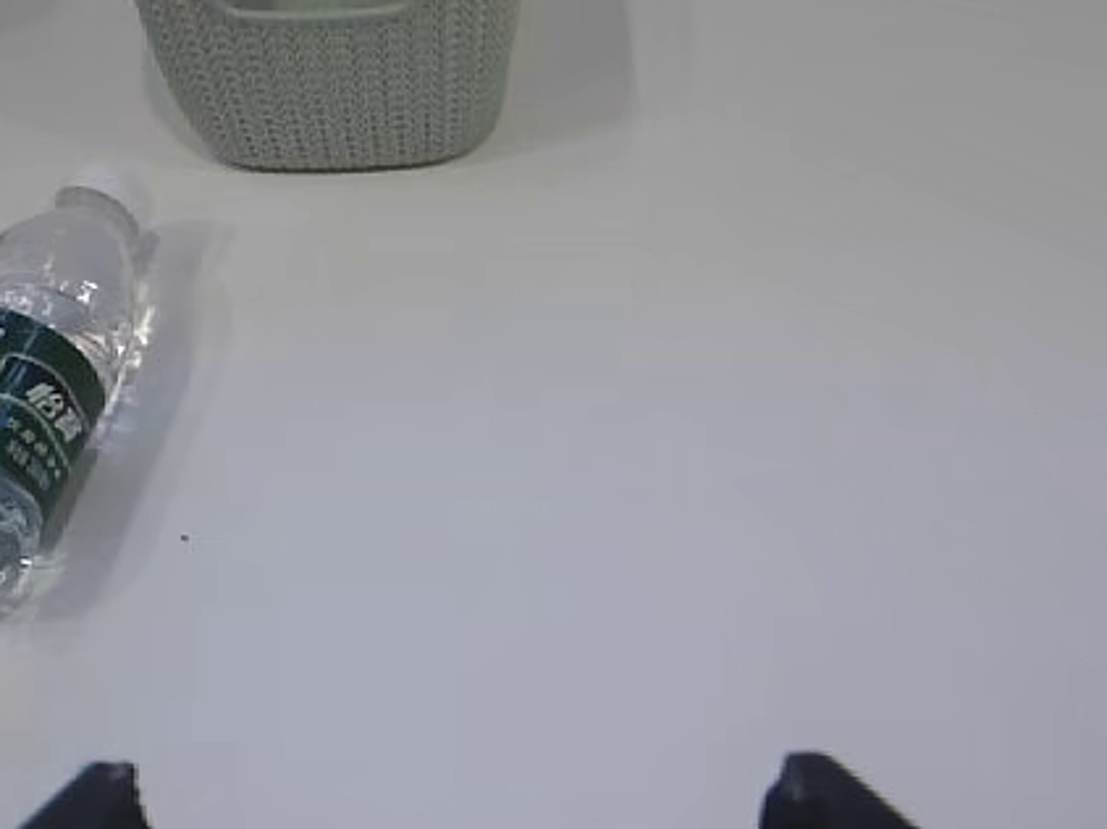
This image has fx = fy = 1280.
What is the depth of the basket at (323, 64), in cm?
49.5
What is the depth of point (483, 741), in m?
0.367
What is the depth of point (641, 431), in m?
0.436
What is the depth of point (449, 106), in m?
0.504
